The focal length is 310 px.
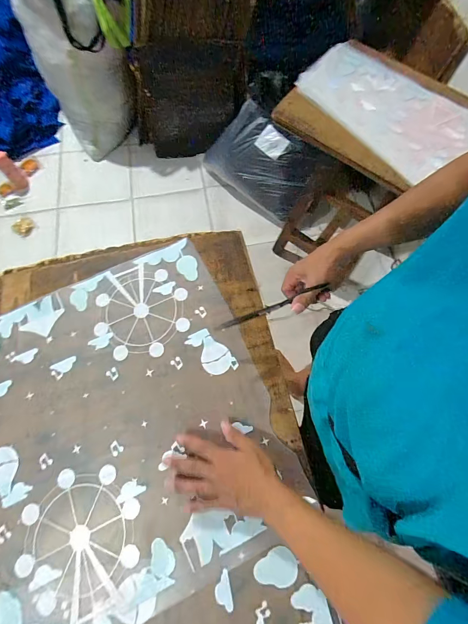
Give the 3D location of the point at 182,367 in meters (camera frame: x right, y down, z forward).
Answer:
(-0.102, 0.105, 0.620)

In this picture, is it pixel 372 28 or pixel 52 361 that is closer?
pixel 52 361

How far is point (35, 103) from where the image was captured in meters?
1.672

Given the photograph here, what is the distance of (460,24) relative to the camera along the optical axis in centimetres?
95.8

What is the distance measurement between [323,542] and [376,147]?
2.969ft

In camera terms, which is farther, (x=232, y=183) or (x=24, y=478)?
(x=232, y=183)

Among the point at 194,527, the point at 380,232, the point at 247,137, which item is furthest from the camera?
the point at 247,137

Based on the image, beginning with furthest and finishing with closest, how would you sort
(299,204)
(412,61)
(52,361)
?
(299,204) → (412,61) → (52,361)

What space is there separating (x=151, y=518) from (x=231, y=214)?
55.16 inches

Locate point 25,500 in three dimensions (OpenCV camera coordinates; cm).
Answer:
(-35.4, 31.4, 55.0)

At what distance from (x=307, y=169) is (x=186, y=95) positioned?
724 mm

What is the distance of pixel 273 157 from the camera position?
1.410 meters

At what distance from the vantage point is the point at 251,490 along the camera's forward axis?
1.568ft

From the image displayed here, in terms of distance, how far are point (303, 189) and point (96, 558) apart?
149.4 centimetres

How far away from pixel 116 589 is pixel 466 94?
1525mm

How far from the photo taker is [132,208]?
177.3cm

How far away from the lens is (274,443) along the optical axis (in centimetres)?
57.9

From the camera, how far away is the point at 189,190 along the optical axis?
1746 mm

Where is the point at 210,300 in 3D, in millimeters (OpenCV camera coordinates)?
(-52, -27, 661)

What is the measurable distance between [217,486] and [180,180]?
164.9 centimetres

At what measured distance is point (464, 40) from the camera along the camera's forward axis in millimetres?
955

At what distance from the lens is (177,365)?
620mm
